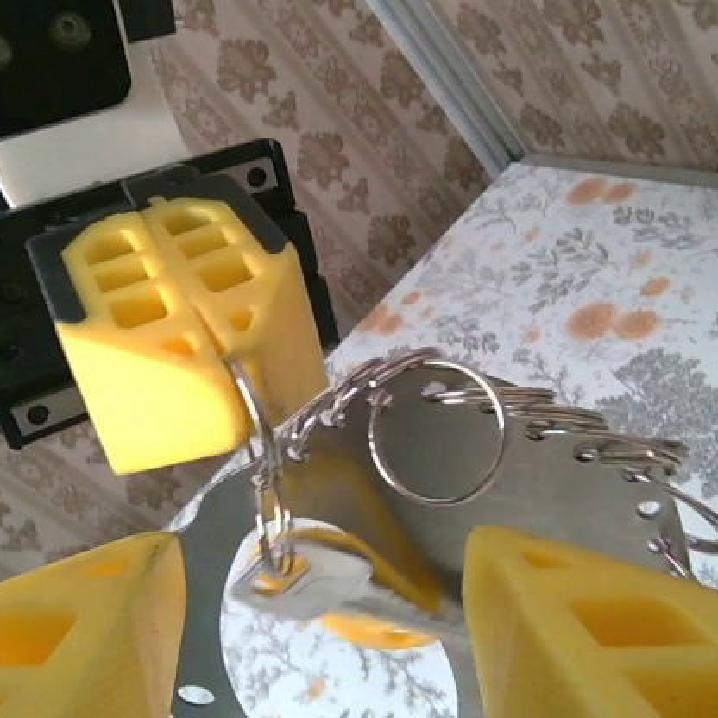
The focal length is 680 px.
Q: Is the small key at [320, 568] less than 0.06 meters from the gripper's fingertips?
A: Yes.
